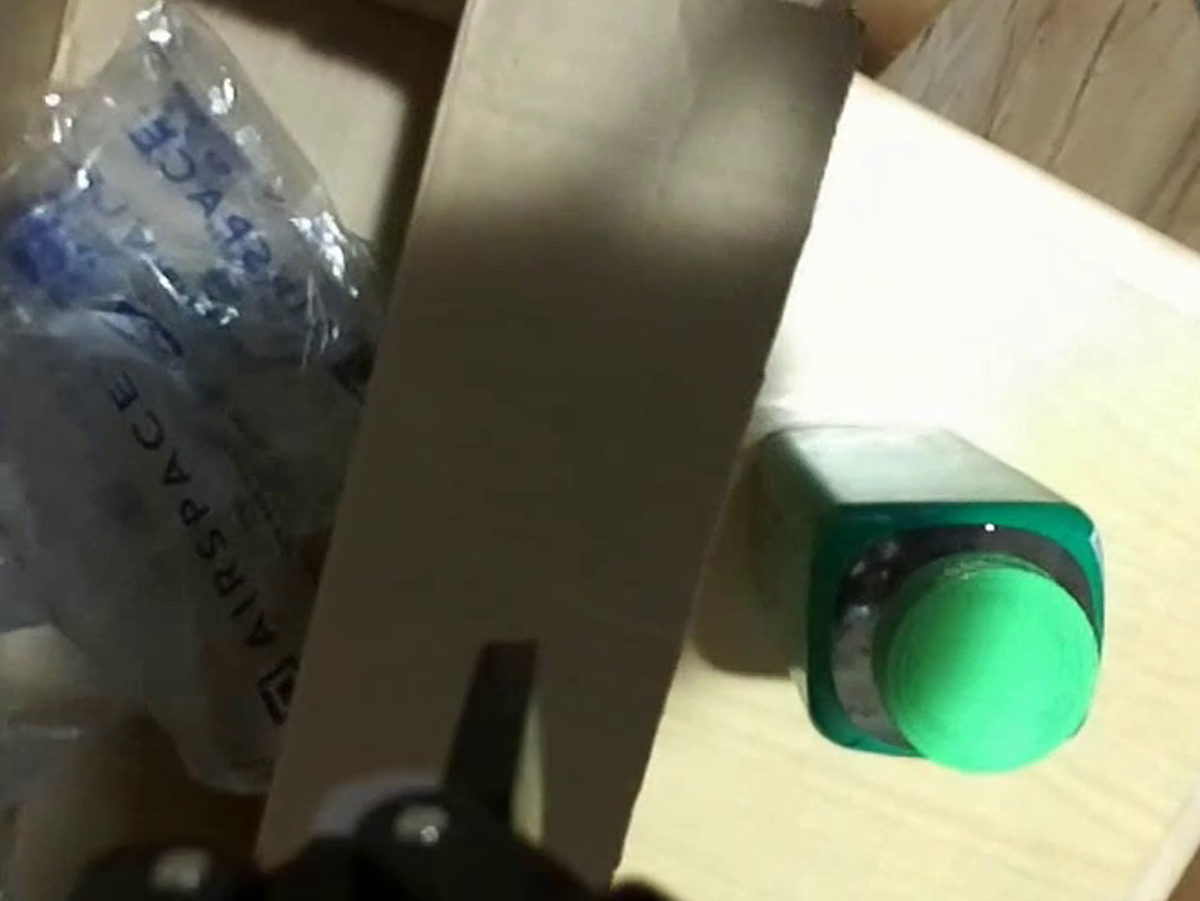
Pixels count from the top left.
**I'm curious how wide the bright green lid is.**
I'd say 5.9 cm.

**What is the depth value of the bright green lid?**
Approximately 34.8 cm.

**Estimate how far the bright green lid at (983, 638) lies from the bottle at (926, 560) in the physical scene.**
My estimate is 2.8 cm.

